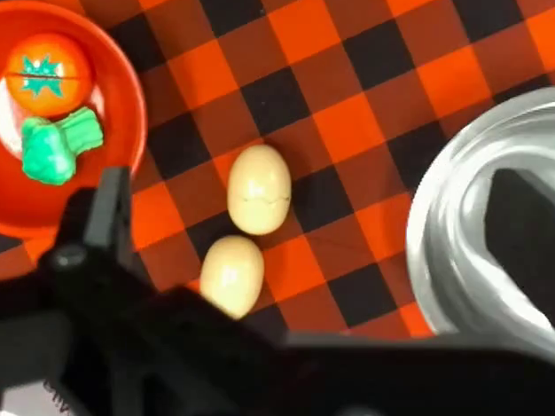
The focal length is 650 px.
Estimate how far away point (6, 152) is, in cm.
49.1
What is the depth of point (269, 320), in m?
0.49
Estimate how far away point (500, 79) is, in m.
0.46
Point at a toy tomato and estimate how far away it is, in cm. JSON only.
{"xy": [47, 64], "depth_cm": 43.8}
